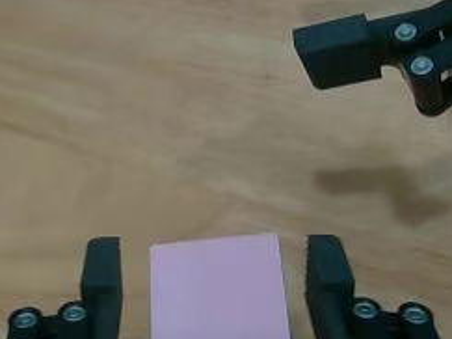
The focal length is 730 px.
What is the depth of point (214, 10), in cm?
33.3
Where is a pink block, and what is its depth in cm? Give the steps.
Pixel: (220, 308)
Endpoints: (150, 319), (286, 313)
Size in pixels = √((286 - 150)² + (319 - 313)²) = 136 px
True size ≈ 2.8 cm
Distance = focal length · true size / size in pixels = 730 · 2.8 / 136 = 15.0 cm
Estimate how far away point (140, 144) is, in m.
0.295
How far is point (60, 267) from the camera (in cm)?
26.8
